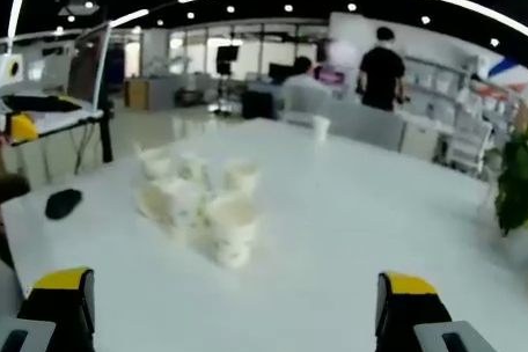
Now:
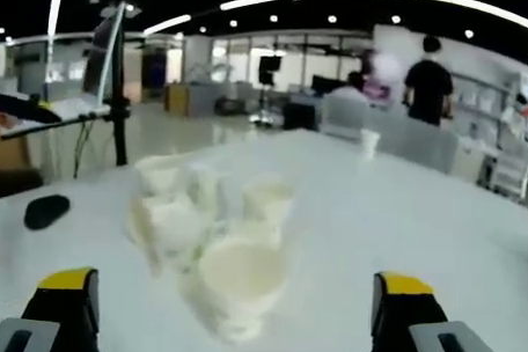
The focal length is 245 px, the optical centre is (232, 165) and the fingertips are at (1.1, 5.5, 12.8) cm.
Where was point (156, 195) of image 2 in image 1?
[157, 178]
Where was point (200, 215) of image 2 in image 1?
[196, 188]
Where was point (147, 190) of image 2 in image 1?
[151, 175]
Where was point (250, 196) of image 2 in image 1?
[231, 173]
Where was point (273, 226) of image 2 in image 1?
[247, 192]
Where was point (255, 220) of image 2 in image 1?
[234, 189]
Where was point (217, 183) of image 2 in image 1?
[201, 167]
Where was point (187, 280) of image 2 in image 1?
[194, 232]
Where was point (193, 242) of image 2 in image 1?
[196, 205]
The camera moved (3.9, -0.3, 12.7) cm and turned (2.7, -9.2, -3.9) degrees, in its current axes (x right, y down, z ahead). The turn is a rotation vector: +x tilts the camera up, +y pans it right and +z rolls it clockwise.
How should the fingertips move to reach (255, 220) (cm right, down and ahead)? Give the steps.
In image 1: (234, 189)
Lens distortion: too large to triangulate
Depth ≈ 29.3 cm
Right of the camera = (x - centre x) * depth / focal length = (255 - 232) * 29.3 / 245 = 2.8 cm
Down from the camera = (y - centre y) * depth / focal length = (220 - 165) * 29.3 / 245 = 6.6 cm
From the fingertips = (right, down, depth) - fingertips = (2.8, 6.6, 29.3) - (1.1, 5.5, 12.8) = (1.7, 1.1, 16.5) cm
Between the fingers? no
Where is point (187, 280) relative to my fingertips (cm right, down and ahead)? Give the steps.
In image 1: (194, 232)
Lens distortion: large, but it has little effect on this depth
With the camera's turn undone = (194, 232) rotated by (-2.7, 9.2, 3.9) degrees = (229, 242)
Disparity in x = 229 - 187 = 42 px
Pixels from centre = 229 - 232 = -3 px
Depth = (focal length * move right - pixels from centre * move ahead) / disparity = (245 * 3.9 - (-3) * 12.7) / 42 = (955.5 - (-38.1)) / 42 = 993.6 / 42 = 23.7 cm
Right of the camera ≈ -4.9 cm
Down from the camera ≈ 12.3 cm
From the fingertips = (right, down, depth) - fingertips = (-4.9, 12.3, 23.7) - (1.1, 5.5, 12.8) = (-6.0, 6.8, 10.9) cm
Between the fingers? no
